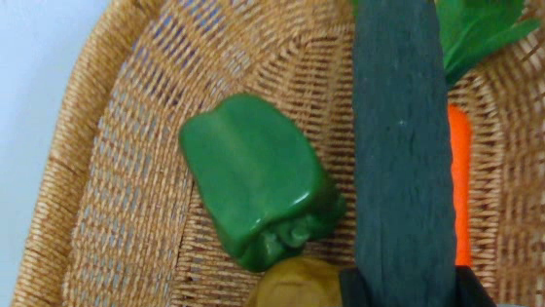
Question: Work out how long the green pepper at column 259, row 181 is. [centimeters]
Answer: It's about 8 cm long.

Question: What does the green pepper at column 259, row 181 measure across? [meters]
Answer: 0.06 m wide.

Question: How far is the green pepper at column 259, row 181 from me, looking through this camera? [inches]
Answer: 11 in, roughly.

